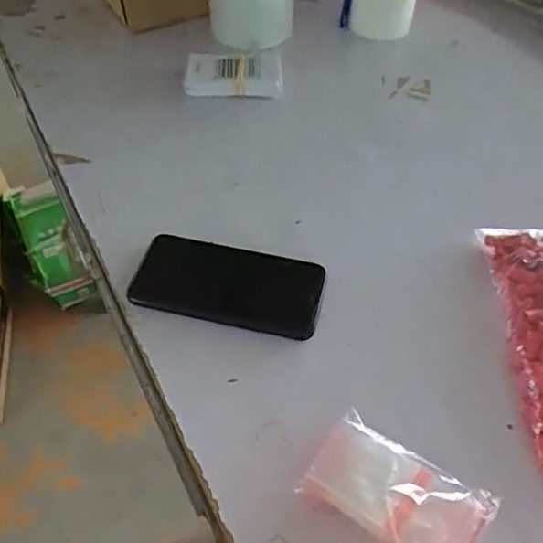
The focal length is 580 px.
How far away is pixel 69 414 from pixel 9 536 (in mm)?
245

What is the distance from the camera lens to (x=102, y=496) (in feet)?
3.720

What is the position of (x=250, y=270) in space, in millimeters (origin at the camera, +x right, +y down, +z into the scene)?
(-19, -1, 503)

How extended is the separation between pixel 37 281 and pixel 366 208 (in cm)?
99.8

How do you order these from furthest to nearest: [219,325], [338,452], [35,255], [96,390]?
[35,255], [96,390], [219,325], [338,452]

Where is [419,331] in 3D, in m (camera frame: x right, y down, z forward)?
(0.165, 0.067, 0.649)

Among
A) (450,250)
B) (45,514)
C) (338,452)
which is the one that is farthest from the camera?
(45,514)

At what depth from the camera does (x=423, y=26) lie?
2.664ft

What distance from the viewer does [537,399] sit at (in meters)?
0.425

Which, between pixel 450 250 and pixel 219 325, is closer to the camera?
pixel 219 325

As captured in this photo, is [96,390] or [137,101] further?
[96,390]

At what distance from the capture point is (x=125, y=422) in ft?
3.995

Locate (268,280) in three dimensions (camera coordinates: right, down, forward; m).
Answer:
(-0.003, 0.007, 0.496)

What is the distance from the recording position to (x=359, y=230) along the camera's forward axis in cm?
62.6

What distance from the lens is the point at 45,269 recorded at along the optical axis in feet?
4.501

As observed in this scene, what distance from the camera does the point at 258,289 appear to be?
1.613ft

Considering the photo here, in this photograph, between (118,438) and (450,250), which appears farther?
(118,438)

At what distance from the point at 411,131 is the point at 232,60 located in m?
0.238

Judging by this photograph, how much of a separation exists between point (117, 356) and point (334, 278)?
802 millimetres

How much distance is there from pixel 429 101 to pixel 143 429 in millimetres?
854

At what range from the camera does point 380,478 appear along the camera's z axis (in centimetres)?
38.0

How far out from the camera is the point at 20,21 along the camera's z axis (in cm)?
87.8

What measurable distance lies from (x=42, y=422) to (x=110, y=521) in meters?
0.265
